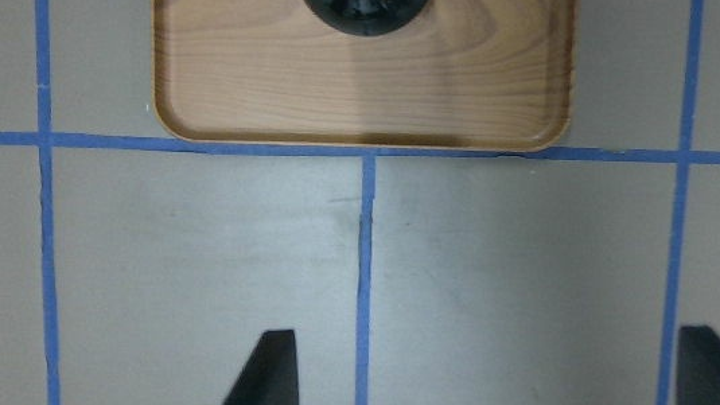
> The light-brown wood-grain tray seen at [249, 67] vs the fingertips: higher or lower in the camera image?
higher
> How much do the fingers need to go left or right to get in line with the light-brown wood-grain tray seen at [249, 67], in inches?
5.9 inches left
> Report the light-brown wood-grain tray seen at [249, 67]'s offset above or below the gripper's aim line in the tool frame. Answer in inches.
2.4 inches up
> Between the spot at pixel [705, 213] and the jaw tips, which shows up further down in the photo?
the jaw tips
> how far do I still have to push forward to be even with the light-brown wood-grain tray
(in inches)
approx. 12.4 inches
